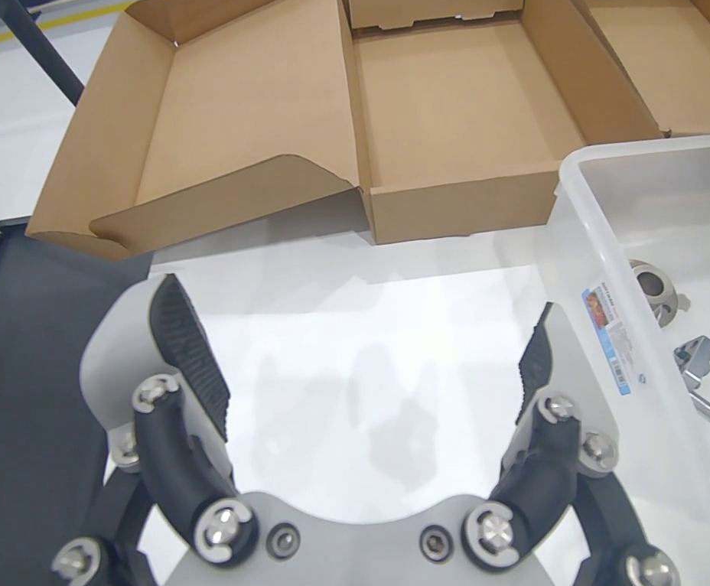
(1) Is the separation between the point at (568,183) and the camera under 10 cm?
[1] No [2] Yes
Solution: [1] No
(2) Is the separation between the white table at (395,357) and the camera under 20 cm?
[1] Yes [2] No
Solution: [2] No
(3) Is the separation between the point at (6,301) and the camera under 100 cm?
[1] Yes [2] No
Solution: [1] Yes
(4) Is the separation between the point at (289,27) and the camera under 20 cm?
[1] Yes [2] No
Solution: [2] No
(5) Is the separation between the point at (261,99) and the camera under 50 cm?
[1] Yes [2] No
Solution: [1] Yes
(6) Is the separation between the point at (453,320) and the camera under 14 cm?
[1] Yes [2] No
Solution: [2] No
